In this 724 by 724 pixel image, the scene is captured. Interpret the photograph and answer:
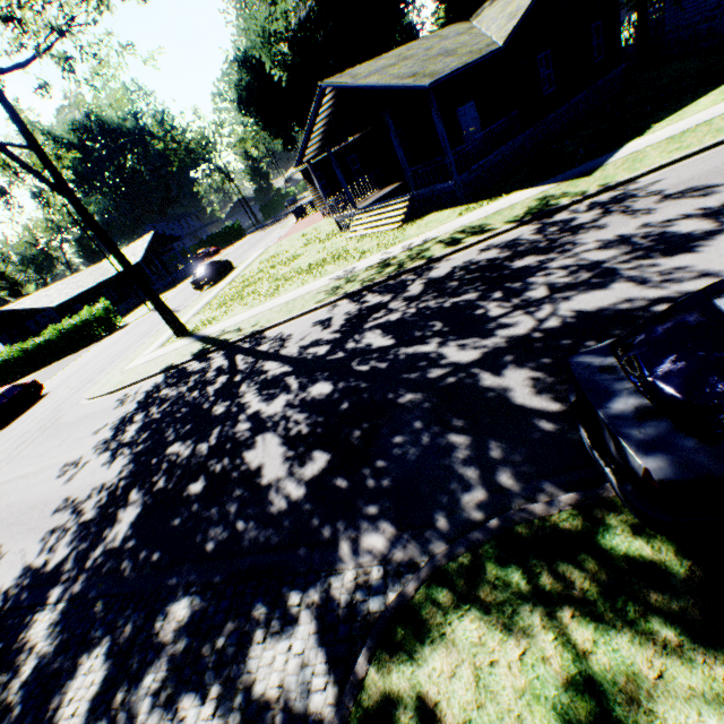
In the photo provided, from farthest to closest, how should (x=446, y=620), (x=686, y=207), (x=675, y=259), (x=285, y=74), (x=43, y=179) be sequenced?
(x=285, y=74) > (x=43, y=179) > (x=686, y=207) > (x=675, y=259) > (x=446, y=620)

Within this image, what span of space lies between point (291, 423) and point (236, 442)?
4.46ft

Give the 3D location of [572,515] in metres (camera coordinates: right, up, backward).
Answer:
(2.08, -1.51, -3.56)

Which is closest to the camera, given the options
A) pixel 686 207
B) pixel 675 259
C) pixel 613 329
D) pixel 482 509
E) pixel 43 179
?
pixel 482 509

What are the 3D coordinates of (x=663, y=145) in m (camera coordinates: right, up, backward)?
(8.67, 6.23, -10.41)

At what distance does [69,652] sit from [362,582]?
4503 millimetres

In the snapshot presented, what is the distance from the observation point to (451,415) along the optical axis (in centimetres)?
554

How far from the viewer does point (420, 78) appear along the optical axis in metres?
13.1

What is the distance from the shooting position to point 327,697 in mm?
3295

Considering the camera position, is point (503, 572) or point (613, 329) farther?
point (613, 329)

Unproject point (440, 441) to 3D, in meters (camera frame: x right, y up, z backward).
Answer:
(1.13, -1.15, -5.20)

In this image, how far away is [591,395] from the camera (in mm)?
3305

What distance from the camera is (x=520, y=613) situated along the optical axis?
3115 millimetres

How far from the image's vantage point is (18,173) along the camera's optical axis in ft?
50.2

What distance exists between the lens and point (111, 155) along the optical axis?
7512cm

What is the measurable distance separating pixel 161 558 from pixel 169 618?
1264 mm

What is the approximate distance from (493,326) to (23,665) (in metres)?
9.17

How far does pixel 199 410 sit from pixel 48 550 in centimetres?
417

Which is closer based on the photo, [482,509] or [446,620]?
[446,620]

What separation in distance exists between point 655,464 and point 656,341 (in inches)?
48.4

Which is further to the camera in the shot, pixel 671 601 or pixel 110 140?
pixel 110 140

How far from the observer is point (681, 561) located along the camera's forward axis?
115 inches

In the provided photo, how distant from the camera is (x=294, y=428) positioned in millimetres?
7191
